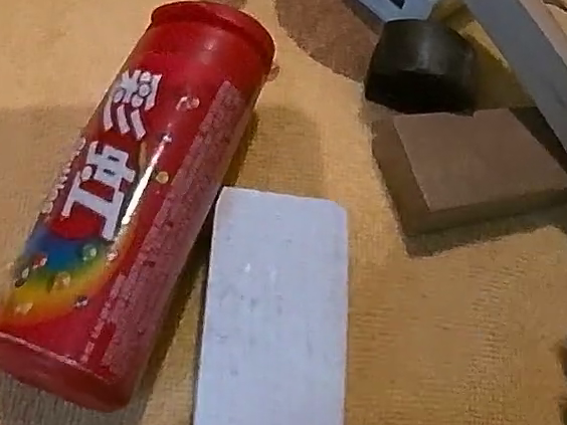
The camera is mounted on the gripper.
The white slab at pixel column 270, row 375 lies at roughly 11 cm from the camera.
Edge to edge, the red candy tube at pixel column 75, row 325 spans 3 cm.
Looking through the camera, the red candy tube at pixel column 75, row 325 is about 11 cm away.
